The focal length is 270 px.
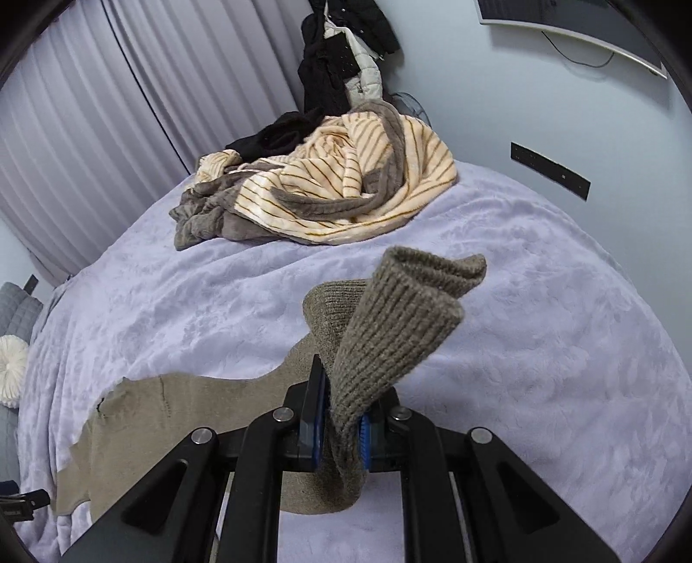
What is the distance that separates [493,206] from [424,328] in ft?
1.10

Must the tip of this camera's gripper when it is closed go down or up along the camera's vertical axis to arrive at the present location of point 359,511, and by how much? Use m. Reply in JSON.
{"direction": "down", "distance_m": 0.164}

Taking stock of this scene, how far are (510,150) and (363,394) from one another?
3.997 feet

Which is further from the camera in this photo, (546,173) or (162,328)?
(546,173)

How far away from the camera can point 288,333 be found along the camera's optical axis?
1.032 feet

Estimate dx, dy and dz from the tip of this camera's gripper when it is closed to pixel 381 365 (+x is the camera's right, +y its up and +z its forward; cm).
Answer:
(1.0, 1.8, -5.8)

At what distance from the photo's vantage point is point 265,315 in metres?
0.34

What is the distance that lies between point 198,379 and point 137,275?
51.6 centimetres

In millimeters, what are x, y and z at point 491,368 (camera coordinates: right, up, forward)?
(143, -68, 215)

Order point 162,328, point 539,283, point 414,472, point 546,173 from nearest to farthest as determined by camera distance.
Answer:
point 414,472 → point 539,283 → point 162,328 → point 546,173

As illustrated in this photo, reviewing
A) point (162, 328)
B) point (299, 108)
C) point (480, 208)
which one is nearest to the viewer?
point (480, 208)

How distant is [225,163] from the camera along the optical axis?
65.7cm

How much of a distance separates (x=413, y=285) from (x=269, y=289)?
320 millimetres

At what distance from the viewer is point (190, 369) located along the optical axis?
1.092 ft

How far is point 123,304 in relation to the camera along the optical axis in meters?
0.55

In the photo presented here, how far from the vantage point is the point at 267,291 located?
0.36m

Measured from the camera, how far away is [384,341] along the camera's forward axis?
0.07m

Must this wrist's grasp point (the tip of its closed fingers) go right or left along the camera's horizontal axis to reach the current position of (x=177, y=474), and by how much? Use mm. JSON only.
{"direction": "left", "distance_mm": 44}

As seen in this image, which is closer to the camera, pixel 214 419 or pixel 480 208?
pixel 214 419

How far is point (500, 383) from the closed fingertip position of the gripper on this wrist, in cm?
17.4

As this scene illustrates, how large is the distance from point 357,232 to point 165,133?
1402 millimetres

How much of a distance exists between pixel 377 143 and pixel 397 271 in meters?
0.38

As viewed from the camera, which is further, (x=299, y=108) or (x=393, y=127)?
(x=299, y=108)

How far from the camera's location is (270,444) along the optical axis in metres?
0.06

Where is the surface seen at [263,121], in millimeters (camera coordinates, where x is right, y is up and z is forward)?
(-422, 973, 1217)

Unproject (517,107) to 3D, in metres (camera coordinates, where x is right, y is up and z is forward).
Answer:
(0.682, 0.722, 0.649)

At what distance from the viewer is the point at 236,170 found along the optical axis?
2.021ft
